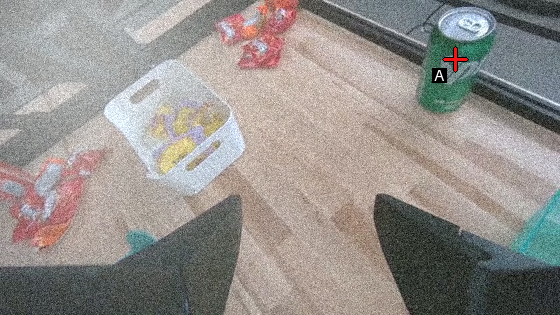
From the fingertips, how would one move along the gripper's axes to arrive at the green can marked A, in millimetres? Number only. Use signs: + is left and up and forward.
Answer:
-177, 47, 234
